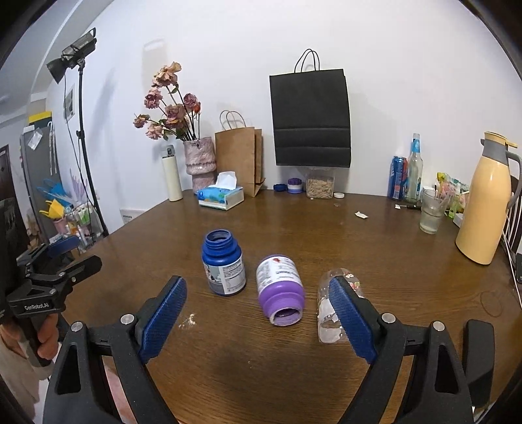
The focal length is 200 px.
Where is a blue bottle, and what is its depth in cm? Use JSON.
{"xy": [223, 263], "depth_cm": 27.8}
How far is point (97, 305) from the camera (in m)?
0.27
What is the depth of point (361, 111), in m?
0.57
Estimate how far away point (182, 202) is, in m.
0.76
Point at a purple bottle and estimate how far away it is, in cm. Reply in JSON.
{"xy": [281, 290], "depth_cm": 23.5}
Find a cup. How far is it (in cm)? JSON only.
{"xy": [328, 318], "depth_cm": 19.4}
